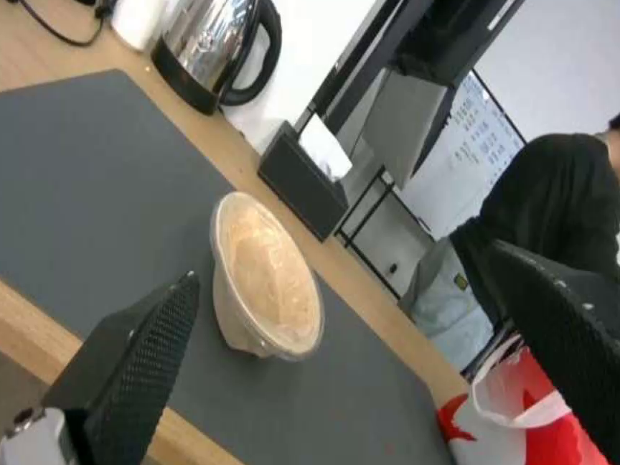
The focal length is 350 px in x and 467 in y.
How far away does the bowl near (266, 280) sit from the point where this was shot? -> It's 0.446 m away.
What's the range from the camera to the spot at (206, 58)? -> Depth: 0.666 m.
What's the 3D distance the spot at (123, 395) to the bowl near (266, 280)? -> I'd say 0.372 m.
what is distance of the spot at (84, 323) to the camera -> Roughly 0.257 m from the viewpoint.
